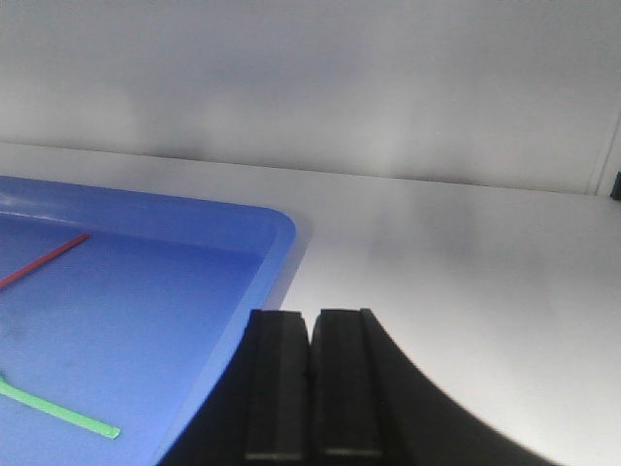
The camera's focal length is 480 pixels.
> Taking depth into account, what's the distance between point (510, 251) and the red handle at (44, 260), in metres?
Around 0.363 m.
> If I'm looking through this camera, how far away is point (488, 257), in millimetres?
Around 372 mm.
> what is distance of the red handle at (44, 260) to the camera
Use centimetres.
Around 37.6 cm.
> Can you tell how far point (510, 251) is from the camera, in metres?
Around 0.377 m.
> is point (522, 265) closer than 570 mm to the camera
Yes.
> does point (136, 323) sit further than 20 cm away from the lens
Yes.
